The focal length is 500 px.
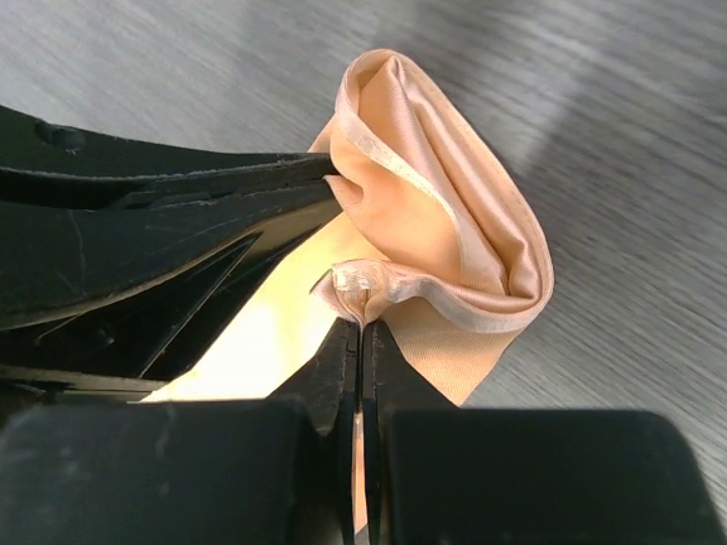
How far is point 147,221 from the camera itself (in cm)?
10.2

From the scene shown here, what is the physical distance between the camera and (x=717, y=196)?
0.111 meters

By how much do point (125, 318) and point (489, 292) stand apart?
0.093 m

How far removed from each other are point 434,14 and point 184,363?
12.1cm

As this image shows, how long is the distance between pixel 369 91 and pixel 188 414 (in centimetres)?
11.9

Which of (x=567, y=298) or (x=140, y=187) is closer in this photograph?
(x=140, y=187)

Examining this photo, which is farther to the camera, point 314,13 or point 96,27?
point 96,27

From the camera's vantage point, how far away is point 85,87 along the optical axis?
229 mm

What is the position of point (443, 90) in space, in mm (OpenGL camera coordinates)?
(23, 51, -138)

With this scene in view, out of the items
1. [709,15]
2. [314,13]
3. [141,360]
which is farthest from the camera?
[314,13]

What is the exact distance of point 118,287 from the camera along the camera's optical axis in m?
0.088

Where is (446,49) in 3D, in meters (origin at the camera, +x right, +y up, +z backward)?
(0.023, 0.061, -0.134)

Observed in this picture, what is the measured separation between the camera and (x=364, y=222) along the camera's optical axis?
0.461 ft

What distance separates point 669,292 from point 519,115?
0.060 m

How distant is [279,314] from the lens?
18.2 centimetres

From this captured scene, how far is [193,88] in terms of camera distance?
191mm

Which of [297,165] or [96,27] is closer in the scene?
[297,165]

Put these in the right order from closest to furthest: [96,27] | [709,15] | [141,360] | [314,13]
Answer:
[709,15]
[141,360]
[314,13]
[96,27]

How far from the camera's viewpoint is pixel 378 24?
0.142 meters

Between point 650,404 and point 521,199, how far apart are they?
68 millimetres

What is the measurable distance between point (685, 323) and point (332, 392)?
3.78 inches

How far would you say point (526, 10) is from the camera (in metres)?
0.120

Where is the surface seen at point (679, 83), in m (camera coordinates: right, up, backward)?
(0.071, 0.042, -0.108)
